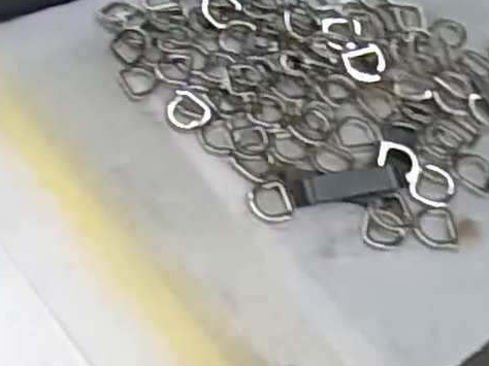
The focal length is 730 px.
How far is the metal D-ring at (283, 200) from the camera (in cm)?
31.9
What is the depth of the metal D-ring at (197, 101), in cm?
34.2
